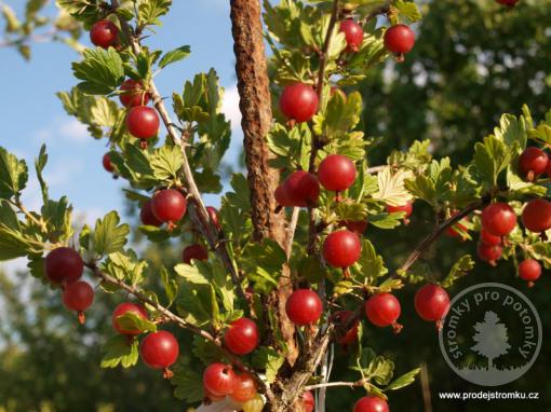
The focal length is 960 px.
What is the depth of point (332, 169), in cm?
37.2
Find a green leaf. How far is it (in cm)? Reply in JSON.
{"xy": [99, 71], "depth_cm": 42.8}
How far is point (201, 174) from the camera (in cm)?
48.3
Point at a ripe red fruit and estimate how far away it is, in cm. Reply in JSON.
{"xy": [160, 351], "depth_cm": 41.4}
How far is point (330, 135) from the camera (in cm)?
38.4
